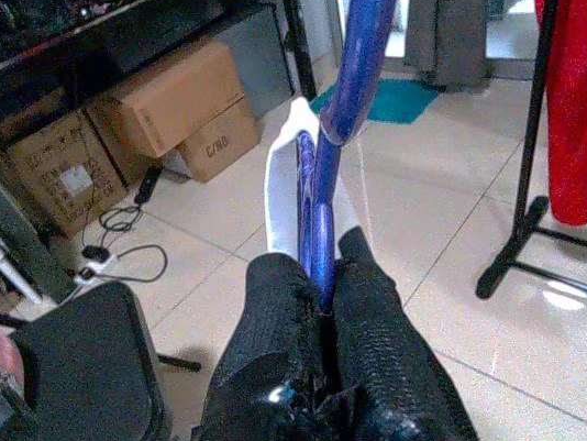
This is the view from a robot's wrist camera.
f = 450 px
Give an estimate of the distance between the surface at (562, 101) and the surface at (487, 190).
~0.50 meters
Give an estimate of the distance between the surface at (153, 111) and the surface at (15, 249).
~0.61 meters
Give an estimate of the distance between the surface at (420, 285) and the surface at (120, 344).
~0.70 meters
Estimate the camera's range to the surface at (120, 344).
Roughly 0.76 meters.
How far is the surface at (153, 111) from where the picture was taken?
Roughly 1.47 meters from the viewpoint.
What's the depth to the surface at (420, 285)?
Around 1.09 meters.
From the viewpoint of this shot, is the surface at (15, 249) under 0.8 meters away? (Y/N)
N
